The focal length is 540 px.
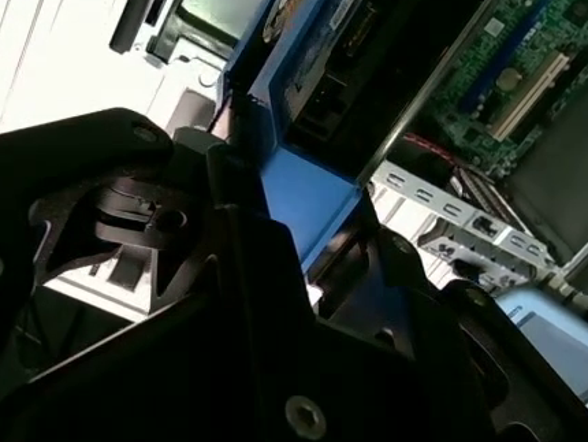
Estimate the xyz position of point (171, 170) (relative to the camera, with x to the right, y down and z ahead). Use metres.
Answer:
(-0.025, -0.010, 0.108)

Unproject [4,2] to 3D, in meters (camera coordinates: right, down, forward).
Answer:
(-0.242, -0.183, 0.425)

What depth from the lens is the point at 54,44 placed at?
0.447m

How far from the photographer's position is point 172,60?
0.957 feet

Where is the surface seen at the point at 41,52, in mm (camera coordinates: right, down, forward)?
(-220, -147, 449)

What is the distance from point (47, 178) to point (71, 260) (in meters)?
0.020

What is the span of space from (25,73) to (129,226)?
0.430 m

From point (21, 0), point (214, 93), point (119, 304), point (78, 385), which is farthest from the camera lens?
point (119, 304)

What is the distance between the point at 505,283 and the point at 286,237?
38.7 cm

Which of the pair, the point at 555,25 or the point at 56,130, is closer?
the point at 56,130

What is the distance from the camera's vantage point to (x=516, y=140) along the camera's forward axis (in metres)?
0.496

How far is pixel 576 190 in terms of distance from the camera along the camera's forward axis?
16.71 inches

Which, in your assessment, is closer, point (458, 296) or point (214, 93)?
point (458, 296)

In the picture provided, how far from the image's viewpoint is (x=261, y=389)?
0.068 meters

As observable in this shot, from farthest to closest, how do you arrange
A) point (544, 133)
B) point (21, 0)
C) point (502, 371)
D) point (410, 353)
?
point (544, 133) > point (21, 0) > point (502, 371) > point (410, 353)

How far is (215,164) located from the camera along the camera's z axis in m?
0.111

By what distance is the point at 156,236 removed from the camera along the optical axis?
0.107 metres

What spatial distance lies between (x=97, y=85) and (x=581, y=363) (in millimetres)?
596

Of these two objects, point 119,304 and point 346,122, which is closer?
point 346,122

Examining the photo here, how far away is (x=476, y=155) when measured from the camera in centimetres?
50.5

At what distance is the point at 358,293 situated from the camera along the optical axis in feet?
0.399

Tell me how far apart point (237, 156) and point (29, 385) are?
66mm

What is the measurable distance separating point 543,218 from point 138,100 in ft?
1.176
